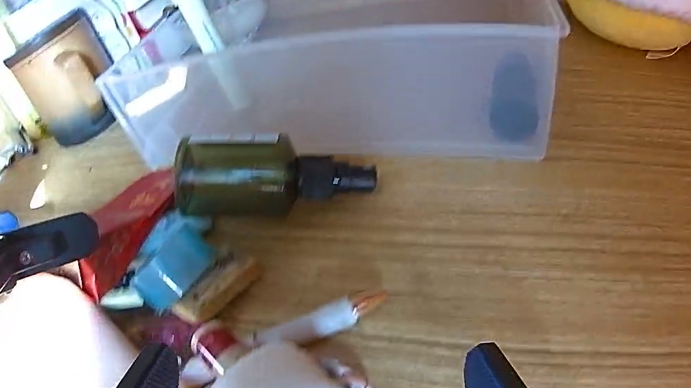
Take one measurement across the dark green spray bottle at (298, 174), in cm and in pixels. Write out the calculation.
Real span ≈ 9.6 cm
Endpoints: (175, 178), (377, 172)
Span in pixels = √((377 − 175)² + (178 − 172)²) = 202 px
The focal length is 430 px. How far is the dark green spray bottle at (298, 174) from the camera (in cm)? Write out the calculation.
Distance from the camera = focal length × real span ÷ span in pixels = 430 × 9.6 ÷ 202 = 20.4 cm
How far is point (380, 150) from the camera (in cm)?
22.8
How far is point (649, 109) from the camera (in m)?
0.20
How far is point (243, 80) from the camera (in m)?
0.21
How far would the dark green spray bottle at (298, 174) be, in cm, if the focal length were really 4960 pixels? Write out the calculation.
Distance from the camera = focal length × real span ÷ span in pixels = 4960 × 9.6 ÷ 202 = 235.7 cm
